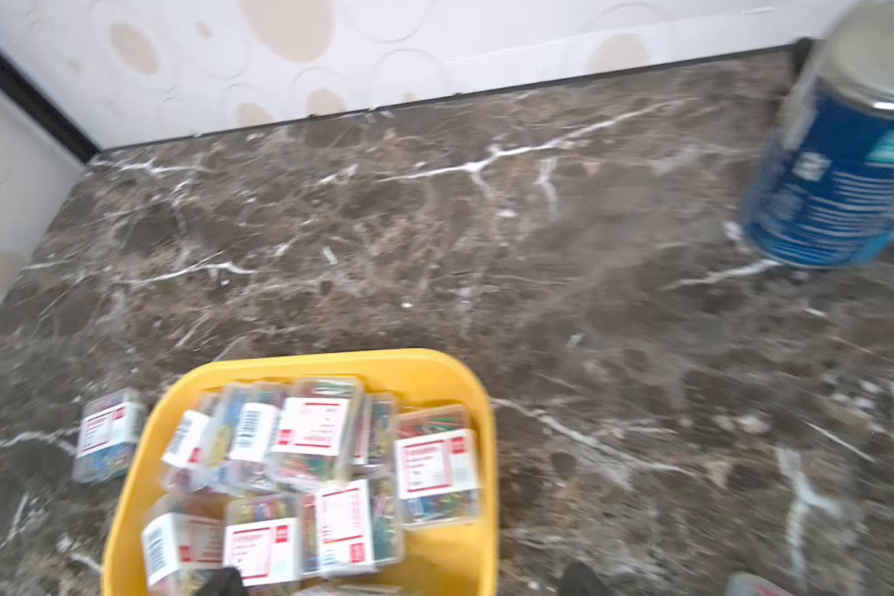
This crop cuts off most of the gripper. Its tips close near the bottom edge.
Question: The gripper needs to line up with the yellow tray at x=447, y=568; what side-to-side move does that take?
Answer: 0.027 m right.

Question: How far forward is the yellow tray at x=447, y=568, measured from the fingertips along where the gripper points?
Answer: 0.115 m.

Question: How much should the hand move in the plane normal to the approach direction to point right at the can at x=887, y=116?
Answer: 0.226 m right, 0.094 m up.

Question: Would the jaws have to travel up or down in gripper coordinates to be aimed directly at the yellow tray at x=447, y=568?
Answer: Down.

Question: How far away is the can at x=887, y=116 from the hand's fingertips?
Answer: 0.292 m.

